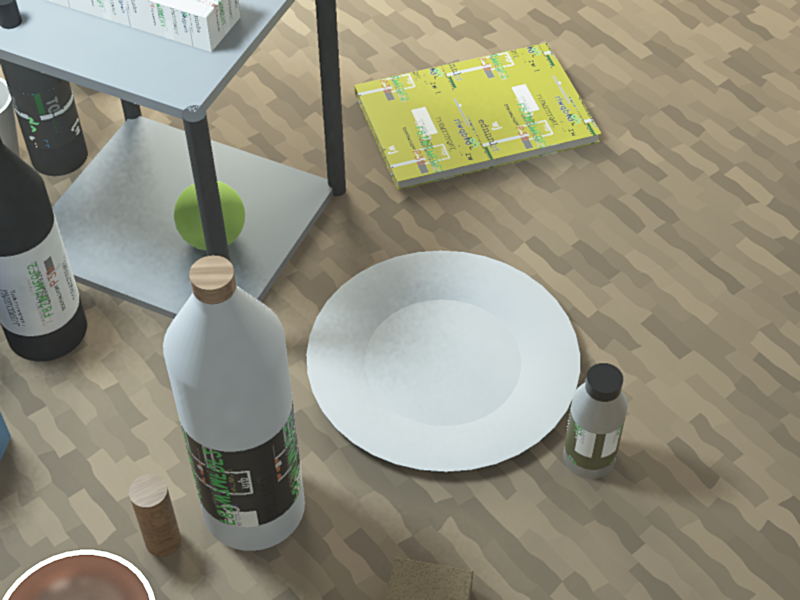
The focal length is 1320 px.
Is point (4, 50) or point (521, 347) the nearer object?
point (4, 50)

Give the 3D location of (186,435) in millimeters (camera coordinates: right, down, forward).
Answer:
(-162, 103, 1001)

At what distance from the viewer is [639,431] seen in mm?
1178

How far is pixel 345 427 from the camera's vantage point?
3.823 ft

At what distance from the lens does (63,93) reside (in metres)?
1.313

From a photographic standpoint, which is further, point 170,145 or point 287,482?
point 170,145

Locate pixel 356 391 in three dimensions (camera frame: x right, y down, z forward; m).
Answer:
(-0.040, 0.083, 1.196)

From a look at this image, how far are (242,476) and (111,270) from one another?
0.356 metres

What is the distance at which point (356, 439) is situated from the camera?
1157 millimetres

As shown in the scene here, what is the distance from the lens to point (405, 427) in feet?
3.846

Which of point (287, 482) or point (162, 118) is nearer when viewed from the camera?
point (287, 482)

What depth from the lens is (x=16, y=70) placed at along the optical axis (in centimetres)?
127.1

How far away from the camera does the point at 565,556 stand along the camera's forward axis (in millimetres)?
1100

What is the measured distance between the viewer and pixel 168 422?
3.892 ft

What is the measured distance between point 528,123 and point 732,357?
0.348 m

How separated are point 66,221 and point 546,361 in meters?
0.503

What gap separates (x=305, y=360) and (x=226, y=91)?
1.263 feet
